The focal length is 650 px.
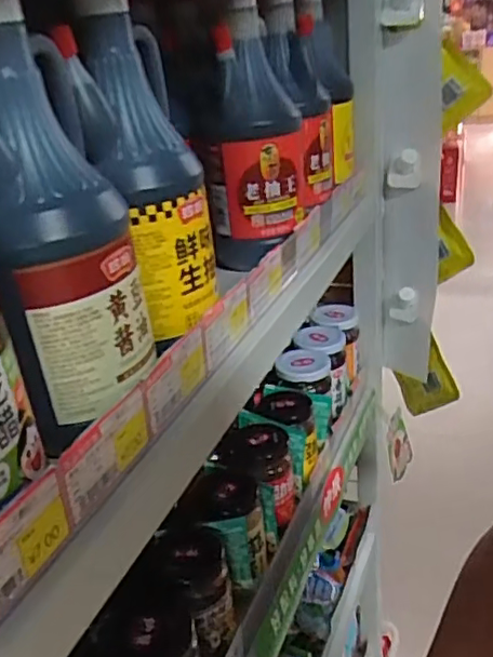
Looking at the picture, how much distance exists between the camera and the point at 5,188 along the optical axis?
285mm

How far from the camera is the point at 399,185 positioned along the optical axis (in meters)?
0.759

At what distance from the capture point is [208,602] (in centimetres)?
46.7

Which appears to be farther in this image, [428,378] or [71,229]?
[428,378]

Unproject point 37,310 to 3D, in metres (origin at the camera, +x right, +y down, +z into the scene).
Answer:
(-0.095, -0.008, 0.293)

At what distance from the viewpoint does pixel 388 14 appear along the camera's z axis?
2.177 feet

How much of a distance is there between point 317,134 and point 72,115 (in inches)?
11.50

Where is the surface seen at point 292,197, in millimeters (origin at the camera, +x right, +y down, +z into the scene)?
(38, -107, 541)

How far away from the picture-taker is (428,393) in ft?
2.726

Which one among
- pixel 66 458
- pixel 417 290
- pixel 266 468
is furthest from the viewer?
pixel 417 290

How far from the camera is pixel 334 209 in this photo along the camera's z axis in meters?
0.648

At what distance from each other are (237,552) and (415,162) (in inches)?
18.64

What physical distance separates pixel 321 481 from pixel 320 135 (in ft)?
1.136

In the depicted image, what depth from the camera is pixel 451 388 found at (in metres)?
0.775

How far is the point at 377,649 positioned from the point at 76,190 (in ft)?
4.902

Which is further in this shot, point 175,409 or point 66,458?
point 175,409

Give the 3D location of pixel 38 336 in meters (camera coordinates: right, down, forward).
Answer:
(-0.096, 0.004, 0.299)

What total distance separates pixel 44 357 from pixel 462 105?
0.582 m

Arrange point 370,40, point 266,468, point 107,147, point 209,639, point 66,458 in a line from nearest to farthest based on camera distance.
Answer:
1. point 66,458
2. point 107,147
3. point 209,639
4. point 266,468
5. point 370,40

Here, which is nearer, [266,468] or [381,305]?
[266,468]

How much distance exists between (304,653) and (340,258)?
467mm

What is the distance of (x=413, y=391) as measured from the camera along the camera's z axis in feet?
2.844

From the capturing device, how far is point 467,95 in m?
0.712
